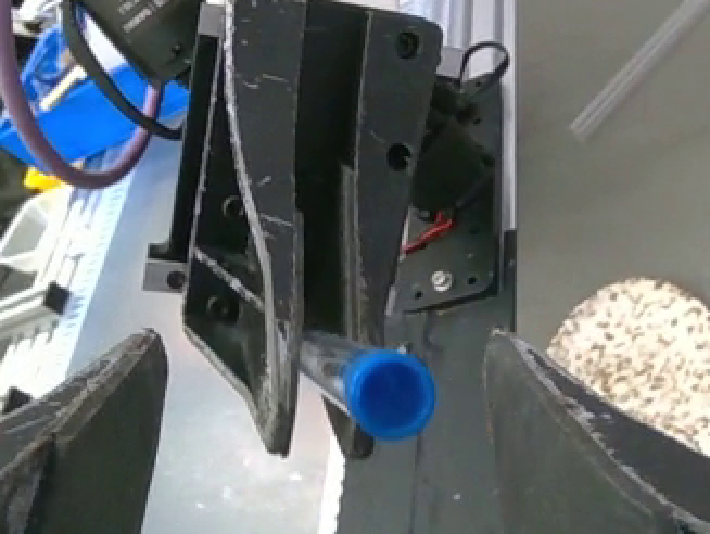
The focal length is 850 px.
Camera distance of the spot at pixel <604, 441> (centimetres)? approx. 9.5 cm
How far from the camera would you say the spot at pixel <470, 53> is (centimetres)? approx. 67.1 cm
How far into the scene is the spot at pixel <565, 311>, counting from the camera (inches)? approx. 19.8 in
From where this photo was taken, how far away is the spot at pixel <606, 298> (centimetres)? approx. 48.1 cm
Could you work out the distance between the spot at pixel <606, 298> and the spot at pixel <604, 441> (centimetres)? approx. 40.3 cm
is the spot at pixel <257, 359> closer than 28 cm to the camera yes
